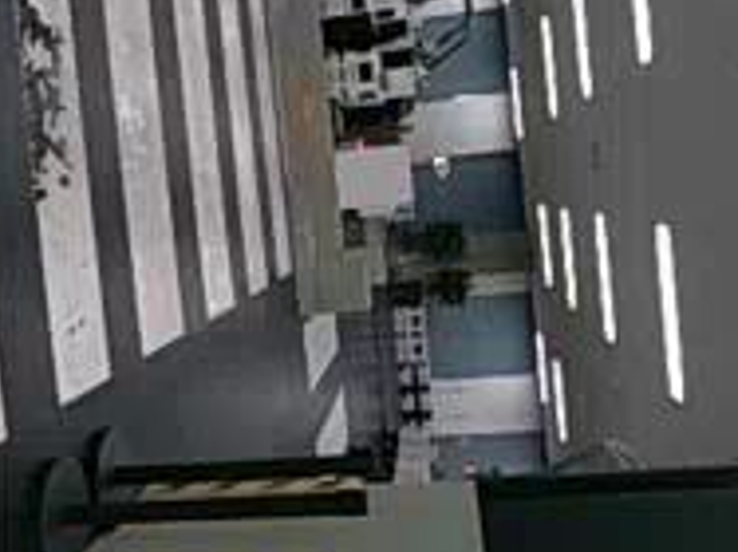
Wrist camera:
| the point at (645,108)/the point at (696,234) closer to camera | the point at (696,234) |
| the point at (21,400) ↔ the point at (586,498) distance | 1.46 metres |
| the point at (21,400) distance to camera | 2.23 metres |
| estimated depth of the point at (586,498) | 1.58 metres |
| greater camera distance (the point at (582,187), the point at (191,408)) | the point at (582,187) |
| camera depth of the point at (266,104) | 6.09 metres |
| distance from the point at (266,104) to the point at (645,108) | 2.76 metres |
